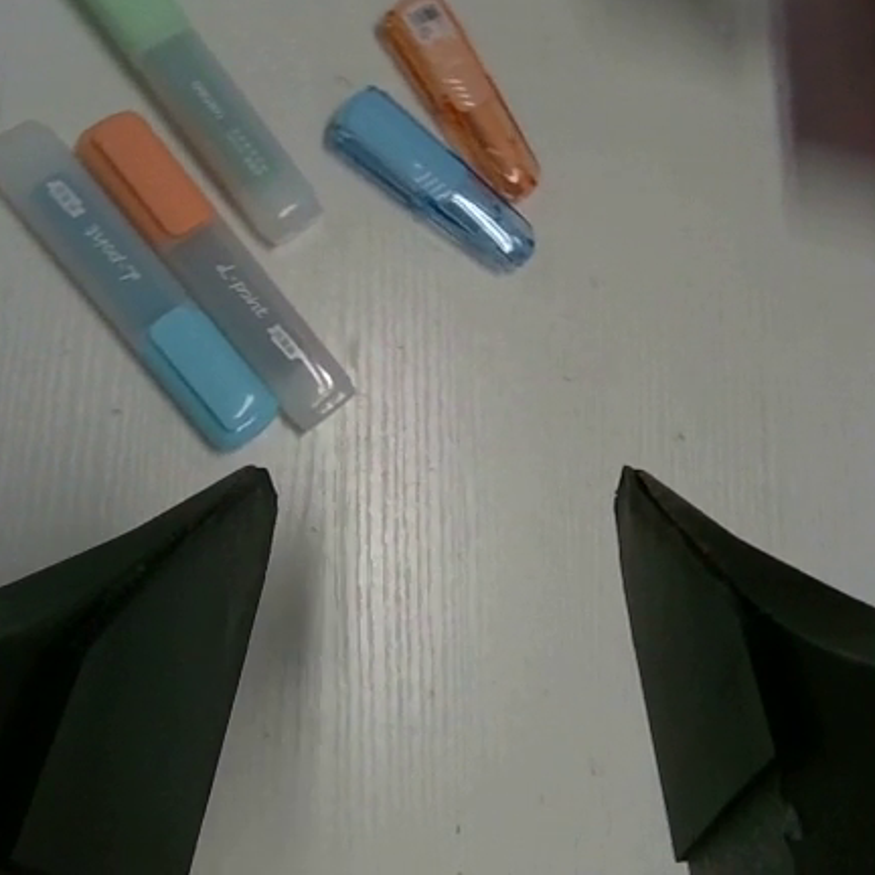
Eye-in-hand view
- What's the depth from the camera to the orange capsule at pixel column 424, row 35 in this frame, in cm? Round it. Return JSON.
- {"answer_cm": 29}
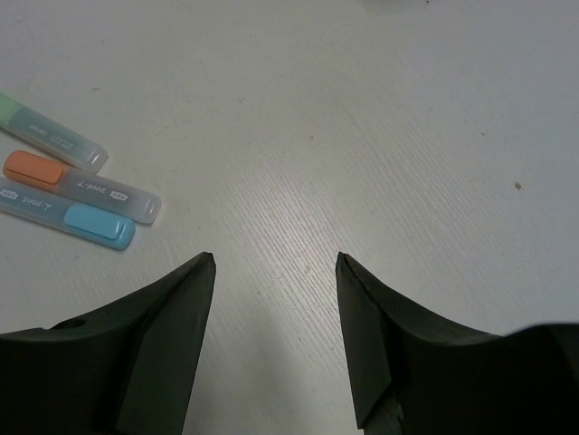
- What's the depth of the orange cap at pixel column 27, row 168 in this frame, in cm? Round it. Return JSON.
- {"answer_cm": 26}
